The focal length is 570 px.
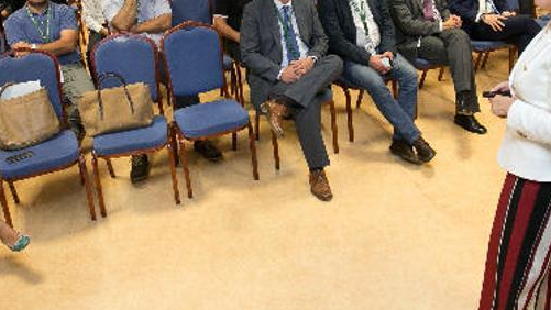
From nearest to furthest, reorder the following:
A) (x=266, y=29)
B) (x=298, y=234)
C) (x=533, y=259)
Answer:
(x=533, y=259) < (x=298, y=234) < (x=266, y=29)

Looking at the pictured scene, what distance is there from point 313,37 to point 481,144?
1427 millimetres

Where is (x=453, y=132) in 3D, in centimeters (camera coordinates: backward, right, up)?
(-432, 135, 18)

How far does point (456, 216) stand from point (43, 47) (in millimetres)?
3088

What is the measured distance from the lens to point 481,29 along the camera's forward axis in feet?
15.3

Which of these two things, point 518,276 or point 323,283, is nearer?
point 518,276

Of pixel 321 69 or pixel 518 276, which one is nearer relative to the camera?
pixel 518 276

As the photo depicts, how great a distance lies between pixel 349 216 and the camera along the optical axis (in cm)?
341

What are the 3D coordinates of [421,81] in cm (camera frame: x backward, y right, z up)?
(-515, 133, 67)

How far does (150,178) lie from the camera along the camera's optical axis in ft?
13.2

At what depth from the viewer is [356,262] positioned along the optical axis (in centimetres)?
301

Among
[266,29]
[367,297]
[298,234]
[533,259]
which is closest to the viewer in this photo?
[533,259]

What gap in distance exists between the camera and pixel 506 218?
1.96 metres

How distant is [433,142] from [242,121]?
150 cm

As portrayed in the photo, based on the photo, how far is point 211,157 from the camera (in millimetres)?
4168

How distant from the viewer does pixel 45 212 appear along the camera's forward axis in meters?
3.71

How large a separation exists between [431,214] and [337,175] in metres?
0.75

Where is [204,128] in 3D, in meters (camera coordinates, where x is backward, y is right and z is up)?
(-3.55, -0.45, 0.17)

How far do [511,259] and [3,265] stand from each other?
2.67 meters

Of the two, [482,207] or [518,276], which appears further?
[482,207]

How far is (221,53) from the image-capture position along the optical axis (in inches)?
158

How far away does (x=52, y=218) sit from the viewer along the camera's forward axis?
3642 mm

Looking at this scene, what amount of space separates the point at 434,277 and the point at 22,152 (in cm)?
241
